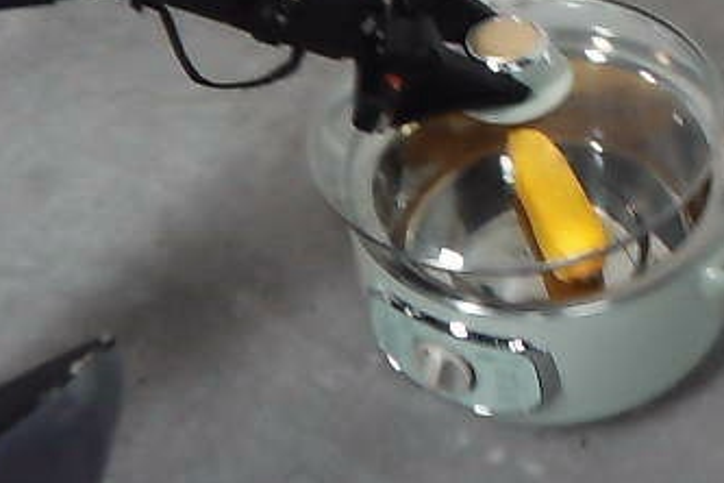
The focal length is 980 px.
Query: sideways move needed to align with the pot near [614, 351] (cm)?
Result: 7.3 cm to the right to line up with the pot near [614, 351].
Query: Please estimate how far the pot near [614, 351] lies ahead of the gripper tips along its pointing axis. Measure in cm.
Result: 34.2 cm ahead.
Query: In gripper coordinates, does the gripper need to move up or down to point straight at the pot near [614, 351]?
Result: In the gripper's own frame, pointing straight at the pot near [614, 351] requires the gripper to move down.
